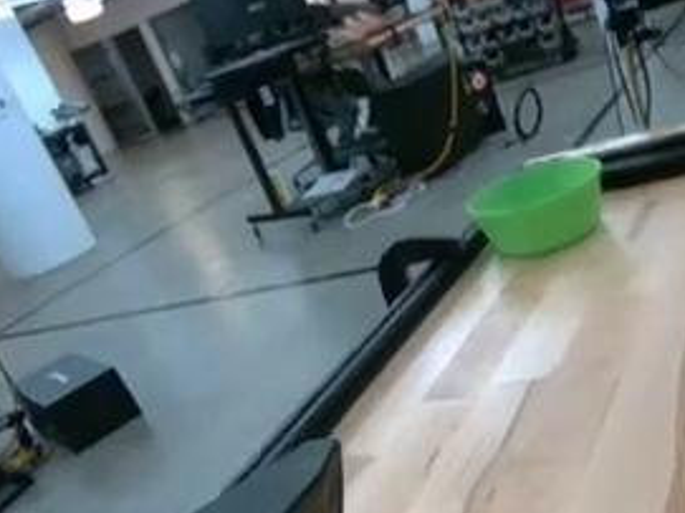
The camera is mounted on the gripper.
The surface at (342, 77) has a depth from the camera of 4.69 m.
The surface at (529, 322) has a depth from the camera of 0.57 m.
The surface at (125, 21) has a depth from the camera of 5.83 m.
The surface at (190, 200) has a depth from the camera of 5.69 m.
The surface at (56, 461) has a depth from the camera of 3.21 m.
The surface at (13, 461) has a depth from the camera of 3.35 m.
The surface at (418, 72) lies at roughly 4.56 m from the camera.
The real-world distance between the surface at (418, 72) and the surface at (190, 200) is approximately 1.91 m.
